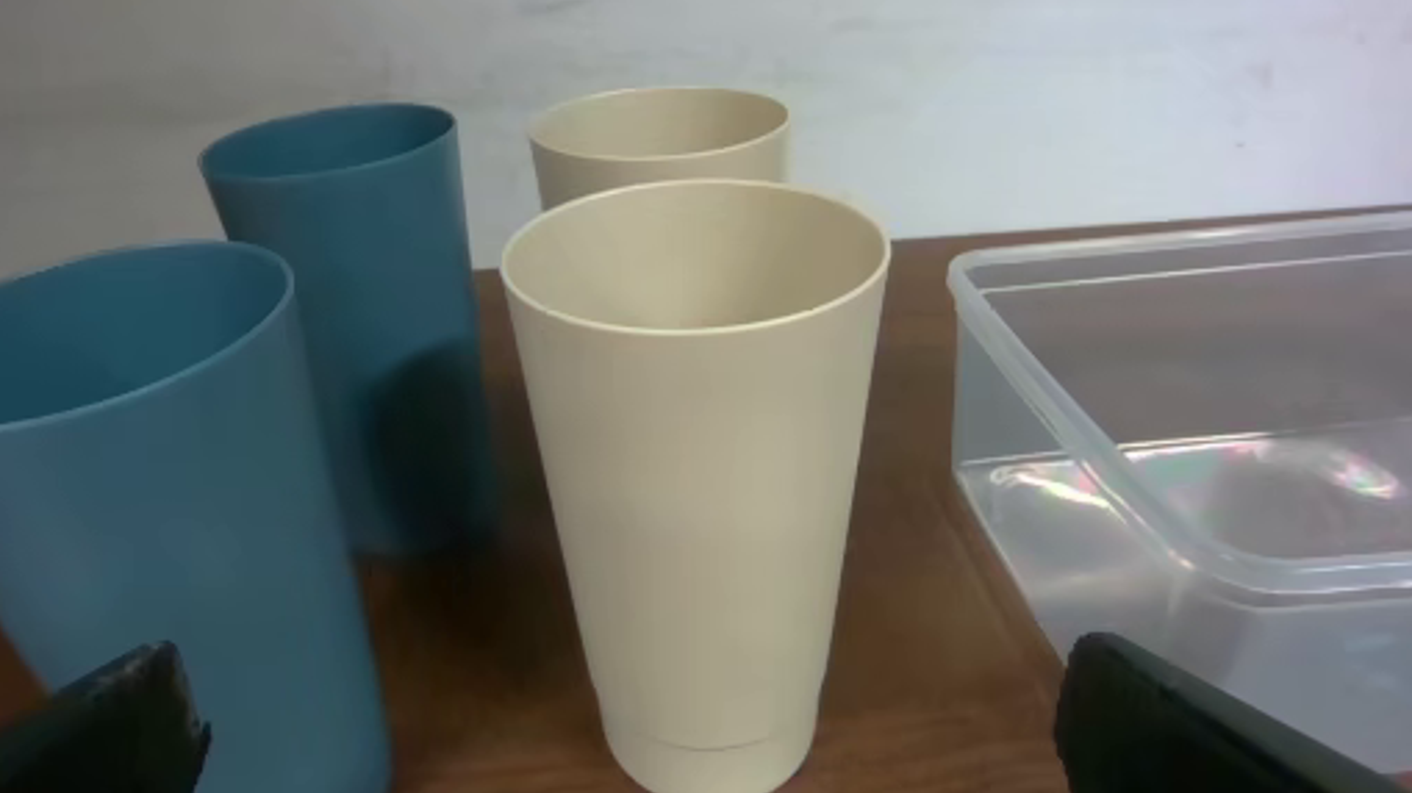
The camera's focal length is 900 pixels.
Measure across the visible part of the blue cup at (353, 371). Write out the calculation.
Real size: about 17.6 cm
Edges: (324, 112), (373, 550)
Apparent size = sqrt((373 - 324)^2 + (550 - 112)^2) = 441 px
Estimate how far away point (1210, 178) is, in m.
0.62
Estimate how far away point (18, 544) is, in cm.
17.6
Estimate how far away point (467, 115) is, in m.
0.58
